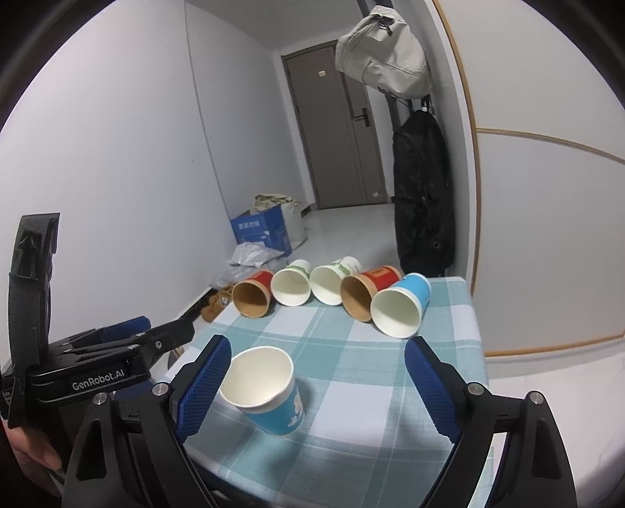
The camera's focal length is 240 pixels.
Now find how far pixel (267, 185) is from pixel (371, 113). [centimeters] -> Approximately 137.5 cm.
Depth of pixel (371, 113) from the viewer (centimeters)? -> Approximately 212.4 cm.
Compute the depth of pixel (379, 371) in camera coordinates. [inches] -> Approximately 10.4 in.
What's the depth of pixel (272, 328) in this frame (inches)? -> Approximately 15.1 in.
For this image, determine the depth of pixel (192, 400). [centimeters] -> Approximately 6.8 cm.
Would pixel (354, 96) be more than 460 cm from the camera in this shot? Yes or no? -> No.
